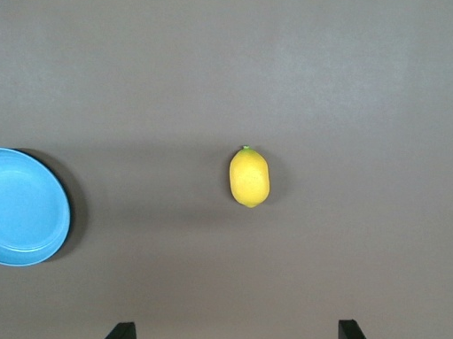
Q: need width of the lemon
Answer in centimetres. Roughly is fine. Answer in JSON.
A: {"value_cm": 6}
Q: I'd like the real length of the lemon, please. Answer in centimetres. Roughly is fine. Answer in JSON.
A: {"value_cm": 9}
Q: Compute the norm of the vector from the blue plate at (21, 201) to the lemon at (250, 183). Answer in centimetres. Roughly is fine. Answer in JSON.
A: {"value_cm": 38}
